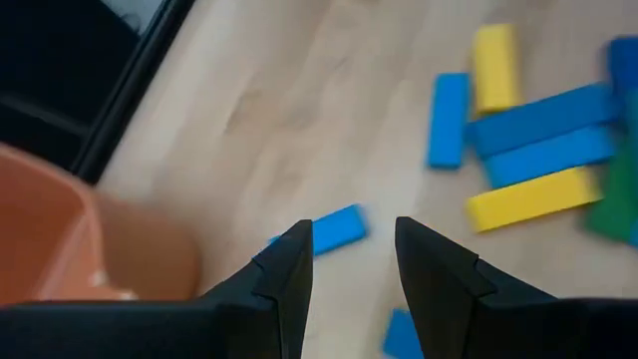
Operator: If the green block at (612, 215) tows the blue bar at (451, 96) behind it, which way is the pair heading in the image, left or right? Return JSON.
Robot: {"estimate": "right"}
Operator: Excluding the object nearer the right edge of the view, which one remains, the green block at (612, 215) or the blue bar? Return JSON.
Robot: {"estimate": "the blue bar"}
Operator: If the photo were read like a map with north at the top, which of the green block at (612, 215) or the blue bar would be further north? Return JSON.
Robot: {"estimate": "the blue bar"}
